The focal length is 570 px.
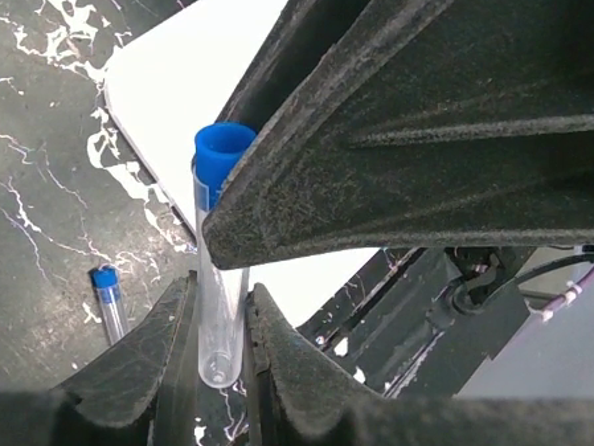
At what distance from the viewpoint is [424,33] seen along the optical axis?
0.088 meters

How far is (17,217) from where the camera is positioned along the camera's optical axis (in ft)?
1.001

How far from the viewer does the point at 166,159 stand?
345mm

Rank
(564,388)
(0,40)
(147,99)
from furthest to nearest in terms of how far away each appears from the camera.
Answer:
(564,388), (147,99), (0,40)

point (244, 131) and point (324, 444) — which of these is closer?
point (324, 444)

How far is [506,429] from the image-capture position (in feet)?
0.111

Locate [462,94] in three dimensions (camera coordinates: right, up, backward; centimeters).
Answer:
(2.6, 2.1, -9.6)

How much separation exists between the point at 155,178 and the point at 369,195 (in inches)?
10.34

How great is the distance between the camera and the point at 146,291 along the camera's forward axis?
13.69 inches

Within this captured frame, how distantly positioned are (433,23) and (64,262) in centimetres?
28.5

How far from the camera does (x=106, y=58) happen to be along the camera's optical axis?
0.332 metres

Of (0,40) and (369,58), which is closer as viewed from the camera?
(369,58)

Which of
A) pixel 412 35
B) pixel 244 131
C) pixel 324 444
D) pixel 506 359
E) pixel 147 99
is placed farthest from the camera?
pixel 506 359

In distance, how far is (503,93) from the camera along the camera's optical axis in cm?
9.8

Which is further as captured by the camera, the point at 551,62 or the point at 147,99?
the point at 147,99

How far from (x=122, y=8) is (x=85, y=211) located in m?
0.126

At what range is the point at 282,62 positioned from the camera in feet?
0.382

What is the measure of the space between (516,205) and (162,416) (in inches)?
3.00

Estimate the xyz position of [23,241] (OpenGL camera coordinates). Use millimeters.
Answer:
(-154, -11, -307)

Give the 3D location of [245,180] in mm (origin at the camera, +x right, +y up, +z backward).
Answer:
(-9, 7, -100)

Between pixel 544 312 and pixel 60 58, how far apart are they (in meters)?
0.477

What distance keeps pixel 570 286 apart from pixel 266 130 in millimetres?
558

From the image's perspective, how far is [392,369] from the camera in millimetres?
463
